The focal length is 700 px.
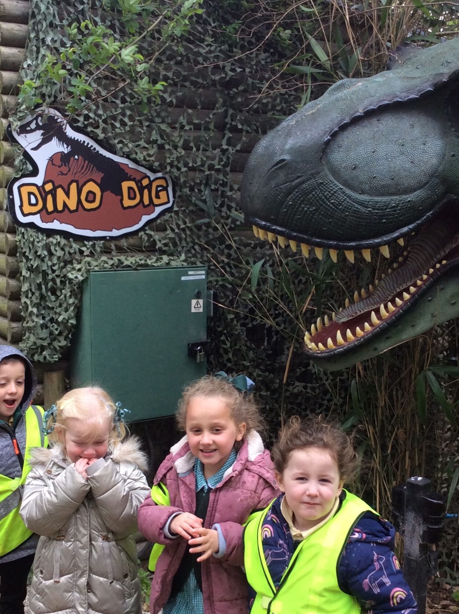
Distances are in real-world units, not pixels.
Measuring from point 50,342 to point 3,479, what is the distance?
38.2 inches

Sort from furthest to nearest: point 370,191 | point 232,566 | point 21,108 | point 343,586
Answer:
point 21,108 > point 370,191 > point 232,566 > point 343,586

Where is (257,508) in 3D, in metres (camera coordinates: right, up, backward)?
(0.08, -0.61, -2.08)

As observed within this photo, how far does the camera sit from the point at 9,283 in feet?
12.4

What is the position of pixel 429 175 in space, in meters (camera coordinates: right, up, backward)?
(0.73, 0.48, -2.56)

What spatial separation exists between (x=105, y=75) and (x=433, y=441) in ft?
8.49

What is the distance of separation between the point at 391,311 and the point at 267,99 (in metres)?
2.36

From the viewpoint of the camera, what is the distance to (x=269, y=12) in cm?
432

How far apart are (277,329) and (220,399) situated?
96.8 inches

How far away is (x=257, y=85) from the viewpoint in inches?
178

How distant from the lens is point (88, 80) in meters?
3.68

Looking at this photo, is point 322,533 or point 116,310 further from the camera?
point 116,310

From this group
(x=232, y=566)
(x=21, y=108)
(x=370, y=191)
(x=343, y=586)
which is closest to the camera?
(x=343, y=586)

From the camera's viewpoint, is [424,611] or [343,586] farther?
[424,611]

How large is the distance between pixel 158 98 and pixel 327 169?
173cm

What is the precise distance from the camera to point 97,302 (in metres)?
3.68

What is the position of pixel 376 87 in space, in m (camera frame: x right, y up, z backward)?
(0.57, 0.85, -2.72)

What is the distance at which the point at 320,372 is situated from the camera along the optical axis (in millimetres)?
3759

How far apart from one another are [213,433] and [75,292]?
1.86 m

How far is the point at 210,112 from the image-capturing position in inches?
171

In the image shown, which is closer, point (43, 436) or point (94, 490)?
point (94, 490)

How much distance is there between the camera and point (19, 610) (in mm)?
2880

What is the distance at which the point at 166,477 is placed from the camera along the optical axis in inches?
85.9
